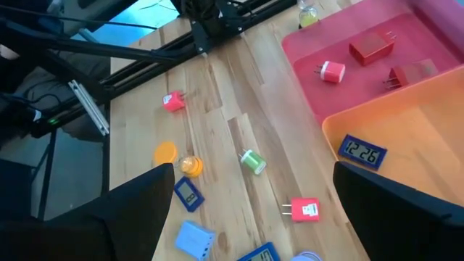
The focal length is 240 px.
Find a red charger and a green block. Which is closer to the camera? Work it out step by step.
Red charger: pixel (304, 211), depth ≈ 34.2 cm
Green block: pixel (251, 161), depth ≈ 40.8 cm
Depths: 34.2 < 40.8
Closer: red charger
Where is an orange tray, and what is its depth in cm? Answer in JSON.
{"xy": [435, 138], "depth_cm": 34.5}
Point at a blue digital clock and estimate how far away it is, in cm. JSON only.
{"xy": [362, 151], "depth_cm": 36.2}
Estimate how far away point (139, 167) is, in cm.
53.0
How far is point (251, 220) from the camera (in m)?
0.40
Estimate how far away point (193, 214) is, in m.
0.44
